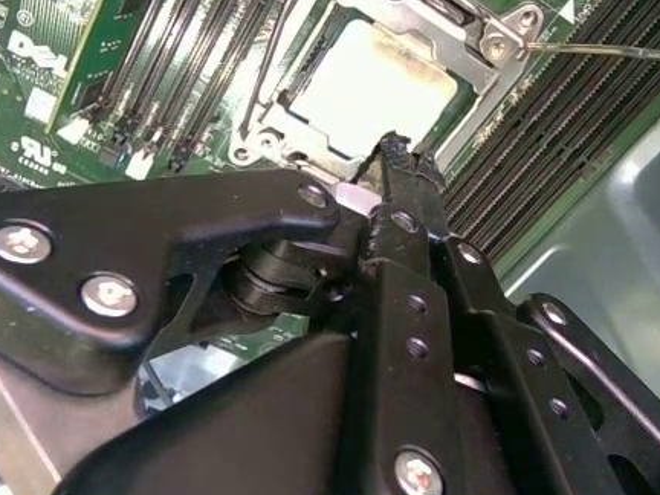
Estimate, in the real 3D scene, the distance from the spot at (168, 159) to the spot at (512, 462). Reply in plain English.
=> distance from the spot at (168, 159) to the spot at (512, 462) is roughly 17 cm
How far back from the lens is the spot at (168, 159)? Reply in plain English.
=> Along the camera's viewing axis, the spot at (168, 159) is 21 cm out.
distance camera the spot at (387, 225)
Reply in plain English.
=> The picture puts the spot at (387, 225) at a depth of 12 cm.
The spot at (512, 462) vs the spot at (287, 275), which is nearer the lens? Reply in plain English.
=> From the camera's viewpoint, the closer of the spot at (512, 462) and the spot at (287, 275) is the spot at (512, 462).
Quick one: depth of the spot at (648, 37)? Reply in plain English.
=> Looking through the camera, the spot at (648, 37) is about 19 cm away.
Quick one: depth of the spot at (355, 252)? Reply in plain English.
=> The depth of the spot at (355, 252) is 11 cm.
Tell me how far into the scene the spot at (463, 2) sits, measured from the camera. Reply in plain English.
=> The spot at (463, 2) sits 18 cm from the camera.
